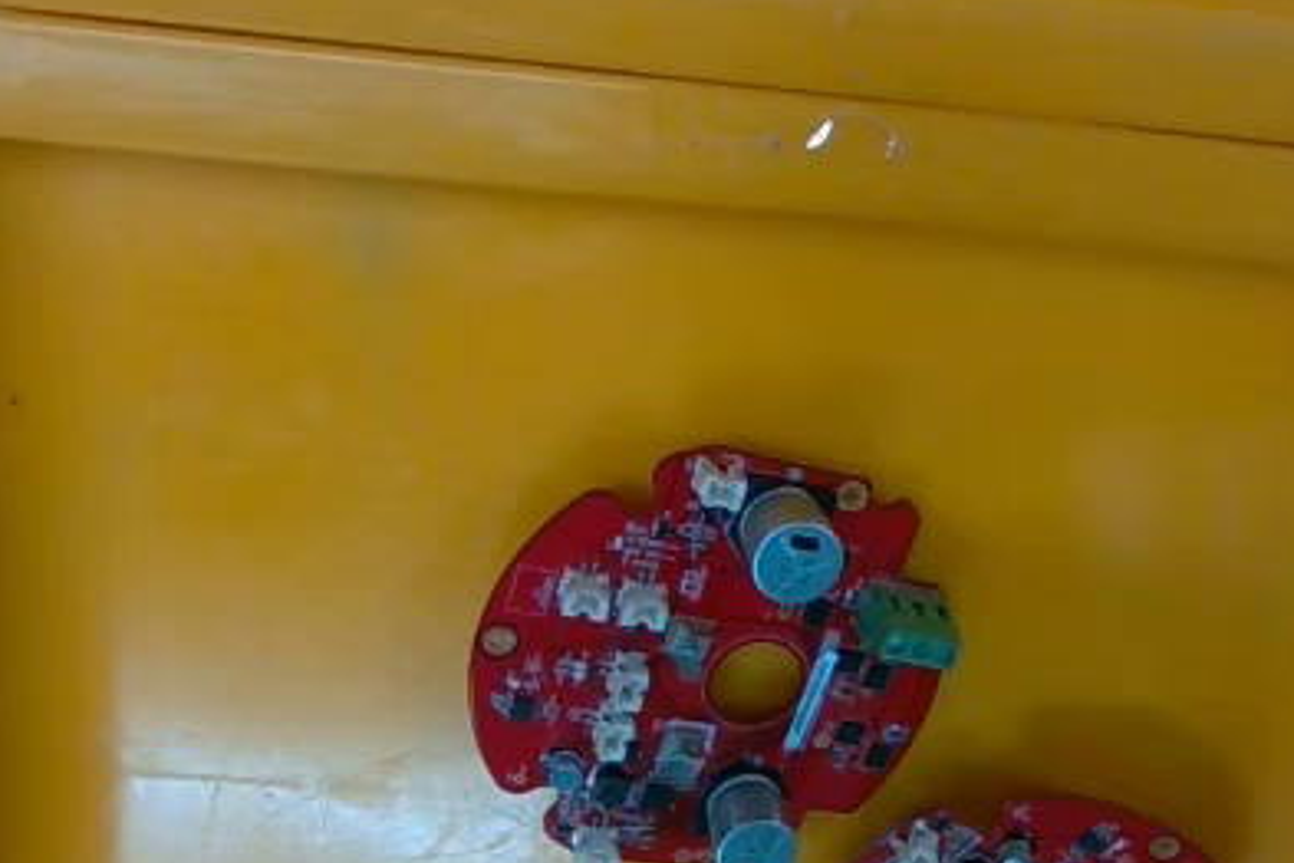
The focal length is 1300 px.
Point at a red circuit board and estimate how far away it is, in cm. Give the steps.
Location: (535, 690)
Edge pixels: (471, 687), (857, 640)
Span in the image = √((857 − 471)² + (687 − 640)²) = 389 px
True span ≈ 7.3 cm
Distance from the camera = focal length × true span / span in the image = 1300 × 7.3 / 389 = 24.4 cm
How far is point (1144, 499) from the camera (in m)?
0.247
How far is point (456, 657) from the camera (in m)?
0.251
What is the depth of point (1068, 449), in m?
0.242
